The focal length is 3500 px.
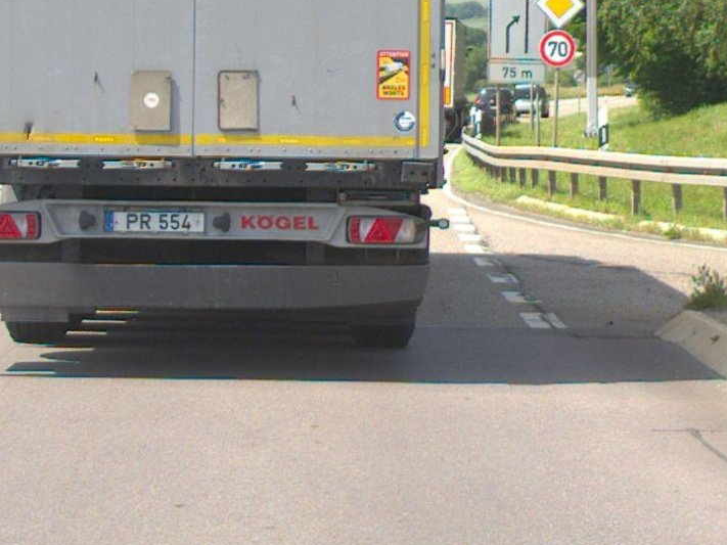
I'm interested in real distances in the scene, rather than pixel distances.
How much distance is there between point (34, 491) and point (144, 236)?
180 inches

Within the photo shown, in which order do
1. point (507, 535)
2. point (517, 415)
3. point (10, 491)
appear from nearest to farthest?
point (507, 535) → point (10, 491) → point (517, 415)

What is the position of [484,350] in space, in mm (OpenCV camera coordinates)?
(710, 453, 20698)

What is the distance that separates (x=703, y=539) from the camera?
39.2ft

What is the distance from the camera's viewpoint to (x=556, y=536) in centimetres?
1202

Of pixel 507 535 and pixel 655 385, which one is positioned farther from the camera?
pixel 655 385

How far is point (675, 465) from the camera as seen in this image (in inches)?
563

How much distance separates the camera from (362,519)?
1227cm

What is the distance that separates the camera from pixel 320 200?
2085 cm

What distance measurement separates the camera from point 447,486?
13535mm

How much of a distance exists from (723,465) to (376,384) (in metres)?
3.68

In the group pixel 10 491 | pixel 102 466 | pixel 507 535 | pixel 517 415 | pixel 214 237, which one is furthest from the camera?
pixel 214 237

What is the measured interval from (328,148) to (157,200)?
12.1ft

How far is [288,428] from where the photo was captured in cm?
1561

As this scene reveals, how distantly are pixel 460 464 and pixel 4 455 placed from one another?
1.87 m

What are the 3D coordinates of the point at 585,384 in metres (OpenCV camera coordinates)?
(1.16, 0.58, 18.34)

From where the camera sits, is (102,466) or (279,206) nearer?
(102,466)

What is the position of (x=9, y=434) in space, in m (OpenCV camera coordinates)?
(-1.54, 0.70, 15.26)

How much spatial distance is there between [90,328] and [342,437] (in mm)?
4717

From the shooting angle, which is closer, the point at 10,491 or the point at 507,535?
the point at 507,535

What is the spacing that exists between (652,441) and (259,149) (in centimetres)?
289

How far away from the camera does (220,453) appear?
47.5 ft

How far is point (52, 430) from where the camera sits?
1527 cm
